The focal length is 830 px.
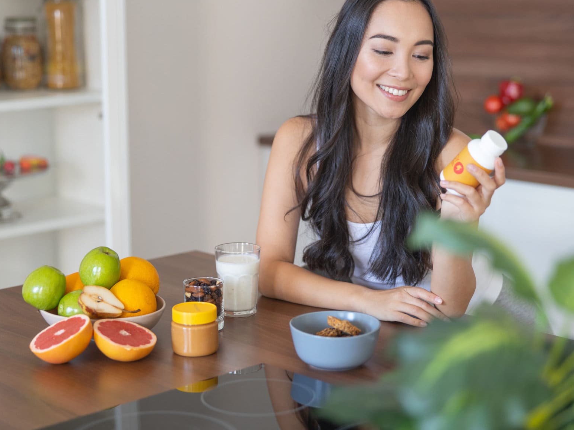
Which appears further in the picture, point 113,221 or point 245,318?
point 113,221

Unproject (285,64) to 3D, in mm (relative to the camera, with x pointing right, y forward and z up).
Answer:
(-6, 3465, 631)

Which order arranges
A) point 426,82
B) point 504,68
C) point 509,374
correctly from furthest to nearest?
point 504,68, point 426,82, point 509,374

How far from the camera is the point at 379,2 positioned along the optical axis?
5.60 ft

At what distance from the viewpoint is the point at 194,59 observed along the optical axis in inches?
124

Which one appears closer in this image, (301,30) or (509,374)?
(509,374)

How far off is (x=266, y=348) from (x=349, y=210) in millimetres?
639

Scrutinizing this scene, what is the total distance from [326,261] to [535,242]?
121cm

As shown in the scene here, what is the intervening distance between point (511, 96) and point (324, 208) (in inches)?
65.3

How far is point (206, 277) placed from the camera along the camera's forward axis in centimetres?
151

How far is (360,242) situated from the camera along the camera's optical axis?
5.93 ft

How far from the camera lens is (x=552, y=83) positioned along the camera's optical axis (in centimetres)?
320

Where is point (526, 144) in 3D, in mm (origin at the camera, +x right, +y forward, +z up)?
(926, 3216, 273)

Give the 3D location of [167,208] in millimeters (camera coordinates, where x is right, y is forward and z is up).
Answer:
(-461, 3177, 25)

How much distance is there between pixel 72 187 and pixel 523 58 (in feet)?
5.90

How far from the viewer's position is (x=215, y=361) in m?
1.20

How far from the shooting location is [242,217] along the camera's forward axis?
3454mm

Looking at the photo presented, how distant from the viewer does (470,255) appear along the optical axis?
1588 mm

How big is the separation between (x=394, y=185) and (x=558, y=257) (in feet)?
4.05

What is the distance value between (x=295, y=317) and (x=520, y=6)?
238 cm

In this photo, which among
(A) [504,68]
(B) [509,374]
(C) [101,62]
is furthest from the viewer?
(A) [504,68]

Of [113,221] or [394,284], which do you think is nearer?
[394,284]

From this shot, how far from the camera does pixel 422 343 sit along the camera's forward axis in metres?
0.49
